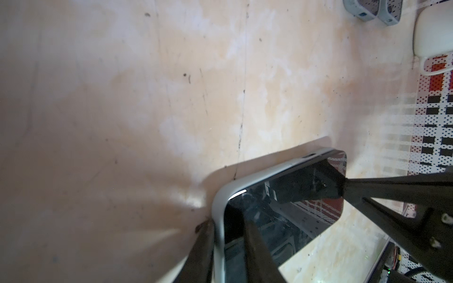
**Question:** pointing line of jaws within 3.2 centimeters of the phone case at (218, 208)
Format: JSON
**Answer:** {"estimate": true}

